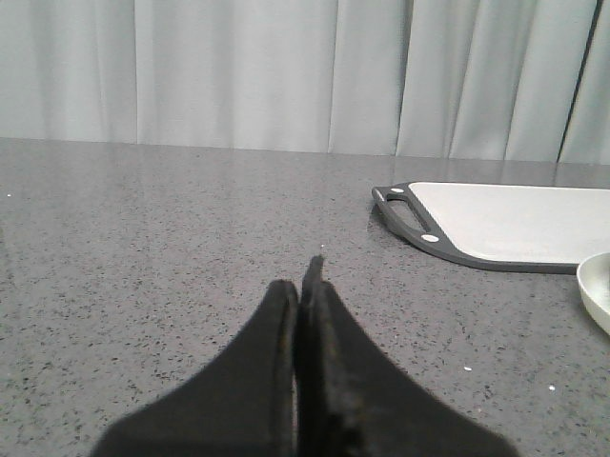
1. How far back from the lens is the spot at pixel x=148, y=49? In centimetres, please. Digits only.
71.5
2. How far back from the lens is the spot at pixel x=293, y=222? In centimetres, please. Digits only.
47.2
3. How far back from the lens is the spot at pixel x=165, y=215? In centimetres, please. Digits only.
47.3
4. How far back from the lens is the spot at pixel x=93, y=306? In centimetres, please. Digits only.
31.0
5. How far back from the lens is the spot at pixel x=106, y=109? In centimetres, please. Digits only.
74.8
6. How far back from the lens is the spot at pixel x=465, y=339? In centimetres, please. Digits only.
29.3
